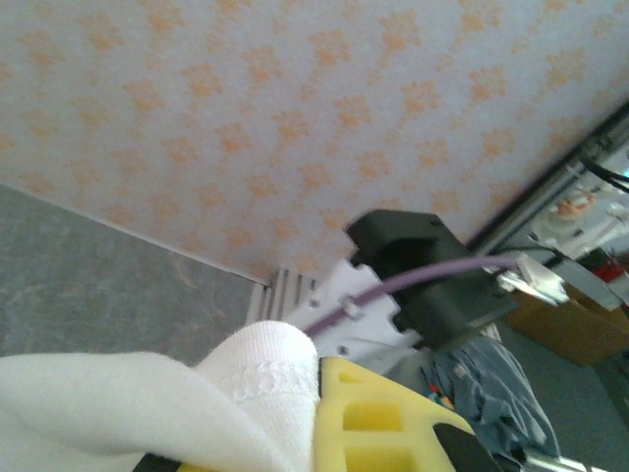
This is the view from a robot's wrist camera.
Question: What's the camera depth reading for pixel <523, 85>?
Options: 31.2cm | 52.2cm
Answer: 52.2cm

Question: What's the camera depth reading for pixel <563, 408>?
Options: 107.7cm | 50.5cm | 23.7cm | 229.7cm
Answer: 229.7cm

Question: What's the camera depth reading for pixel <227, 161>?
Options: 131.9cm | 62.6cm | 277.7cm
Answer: 62.6cm

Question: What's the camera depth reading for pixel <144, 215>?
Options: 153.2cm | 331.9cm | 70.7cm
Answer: 70.7cm

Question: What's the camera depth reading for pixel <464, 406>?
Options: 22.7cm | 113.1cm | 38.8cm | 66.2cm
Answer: 66.2cm

